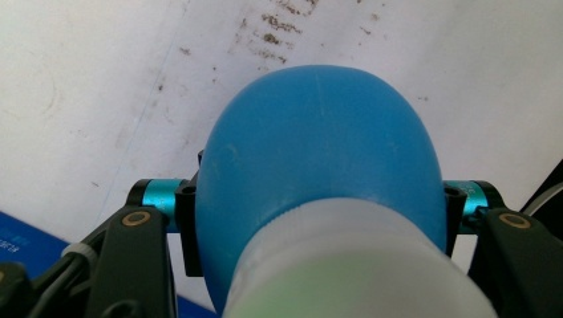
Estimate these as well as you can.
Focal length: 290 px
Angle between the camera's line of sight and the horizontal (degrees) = 77
